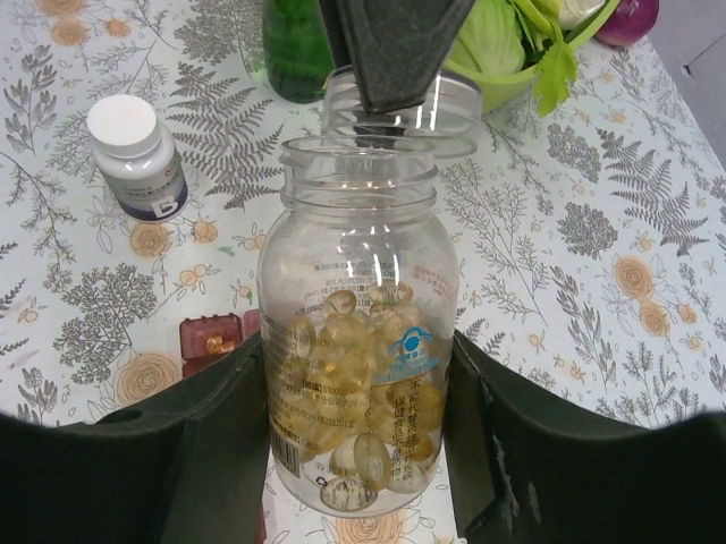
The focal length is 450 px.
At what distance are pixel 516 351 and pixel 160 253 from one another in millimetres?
284

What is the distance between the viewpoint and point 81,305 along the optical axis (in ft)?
0.995

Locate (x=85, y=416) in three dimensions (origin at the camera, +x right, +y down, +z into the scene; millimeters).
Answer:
(-176, 88, 279)

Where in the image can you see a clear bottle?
(356, 340)

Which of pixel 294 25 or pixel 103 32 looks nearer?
pixel 294 25

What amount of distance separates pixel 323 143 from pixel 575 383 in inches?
13.15

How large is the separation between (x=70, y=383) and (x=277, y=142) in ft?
0.785

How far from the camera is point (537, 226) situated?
405mm

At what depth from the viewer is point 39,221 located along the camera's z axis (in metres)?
0.318

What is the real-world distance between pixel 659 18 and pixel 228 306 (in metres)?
0.628

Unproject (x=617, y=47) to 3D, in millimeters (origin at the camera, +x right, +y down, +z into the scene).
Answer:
(306, -277, 531)

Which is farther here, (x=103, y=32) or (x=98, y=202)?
(x=103, y=32)

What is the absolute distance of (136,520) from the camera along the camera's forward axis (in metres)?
0.059

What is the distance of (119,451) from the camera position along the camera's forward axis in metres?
0.049

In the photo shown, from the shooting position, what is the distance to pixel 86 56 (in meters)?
0.378

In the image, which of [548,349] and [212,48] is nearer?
[548,349]

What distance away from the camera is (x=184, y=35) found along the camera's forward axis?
408 mm

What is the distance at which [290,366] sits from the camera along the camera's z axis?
10.2cm
